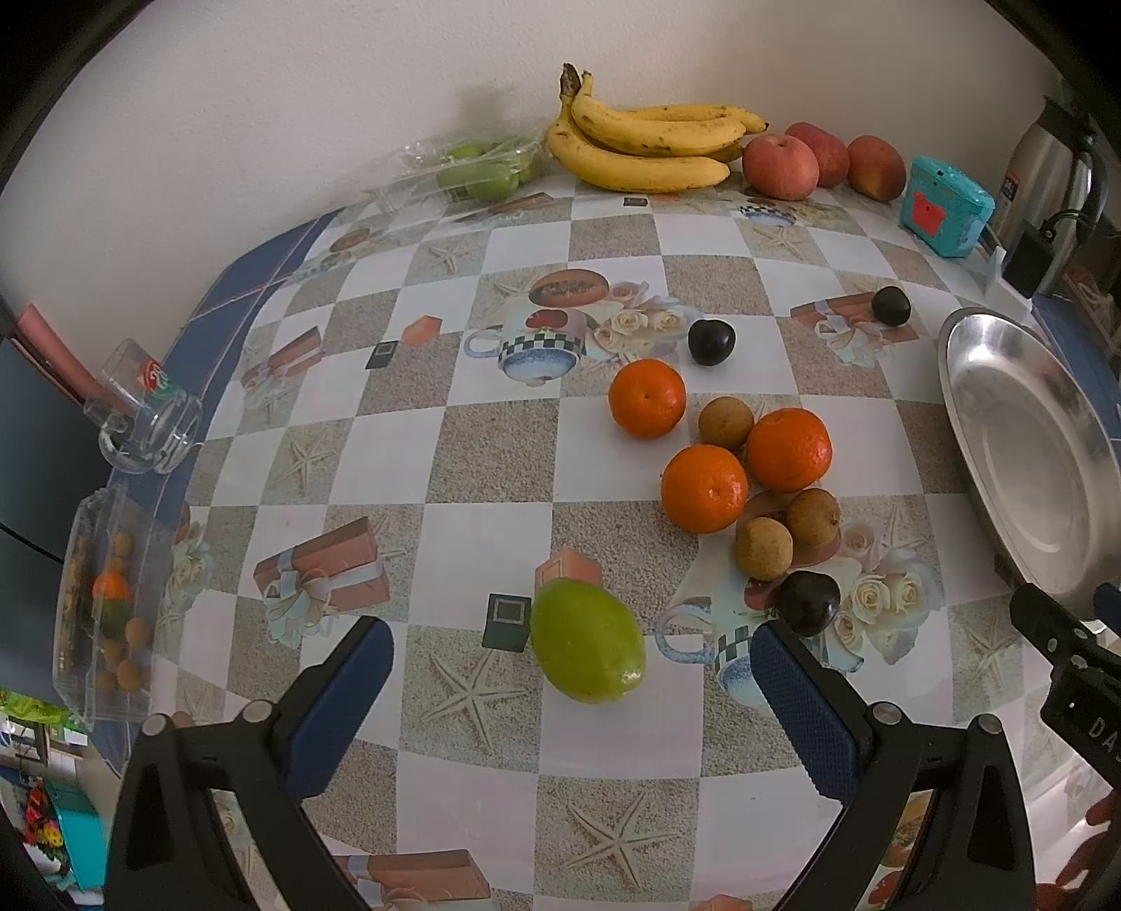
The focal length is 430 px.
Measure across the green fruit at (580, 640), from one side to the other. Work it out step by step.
Actual size ≈ 4.0 cm
Opposite edges: (537, 658), (635, 619)
Apparent size = sqrt((635 - 537)^2 + (658 - 619)^2) = 105 px
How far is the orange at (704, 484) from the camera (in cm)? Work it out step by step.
Actual size ≈ 3.6 cm
Opposite edges: (704, 444), (704, 532)
Apparent size = 532 - 444 = 88 px
Depth = focal length * actual size / apparent size = 430 * 3.6 / 88 = 17.6 cm
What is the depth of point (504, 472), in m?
0.21
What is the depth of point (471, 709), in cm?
16.7
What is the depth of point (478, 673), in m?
0.17
